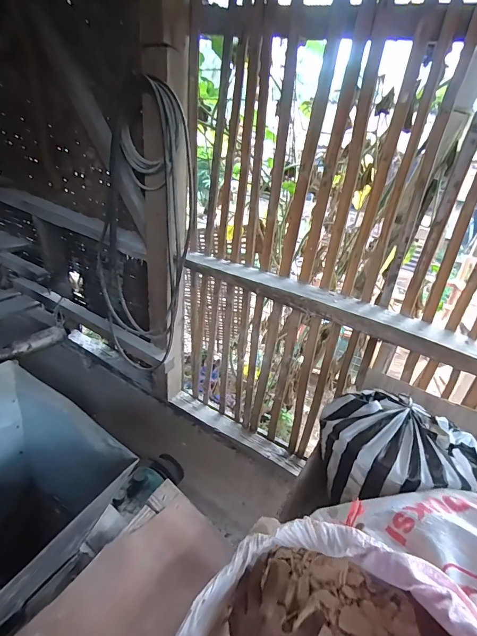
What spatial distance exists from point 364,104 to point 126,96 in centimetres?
58.9

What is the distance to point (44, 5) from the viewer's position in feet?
2.974

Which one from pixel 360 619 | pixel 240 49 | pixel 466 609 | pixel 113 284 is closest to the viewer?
pixel 466 609

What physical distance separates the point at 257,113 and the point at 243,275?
15.91 inches

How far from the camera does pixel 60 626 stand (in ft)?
1.350

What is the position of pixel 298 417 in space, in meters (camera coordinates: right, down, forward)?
(0.206, 0.338, 1.160)

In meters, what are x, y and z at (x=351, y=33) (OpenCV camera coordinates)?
(0.221, -0.557, 0.664)

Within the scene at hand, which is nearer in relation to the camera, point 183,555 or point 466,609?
point 466,609

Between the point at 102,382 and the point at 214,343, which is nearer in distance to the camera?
the point at 214,343

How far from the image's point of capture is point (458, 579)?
0.403 m

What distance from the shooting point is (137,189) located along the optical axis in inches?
40.91

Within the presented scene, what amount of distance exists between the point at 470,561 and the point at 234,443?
3.012ft

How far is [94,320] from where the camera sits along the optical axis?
145.0 centimetres

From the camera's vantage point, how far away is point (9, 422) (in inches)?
19.93

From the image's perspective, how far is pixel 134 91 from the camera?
861 millimetres

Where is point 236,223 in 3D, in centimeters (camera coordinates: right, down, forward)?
(-0.5, -27.3, 98.4)

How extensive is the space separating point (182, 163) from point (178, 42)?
257 millimetres

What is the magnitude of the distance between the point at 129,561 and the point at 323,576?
288mm

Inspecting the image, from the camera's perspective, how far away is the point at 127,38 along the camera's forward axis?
95.8 centimetres

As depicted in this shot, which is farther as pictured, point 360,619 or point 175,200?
point 175,200

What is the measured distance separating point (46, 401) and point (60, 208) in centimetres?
107.6

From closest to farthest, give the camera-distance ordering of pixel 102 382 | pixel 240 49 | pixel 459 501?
1. pixel 459 501
2. pixel 240 49
3. pixel 102 382

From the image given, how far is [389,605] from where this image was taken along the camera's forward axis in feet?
1.542
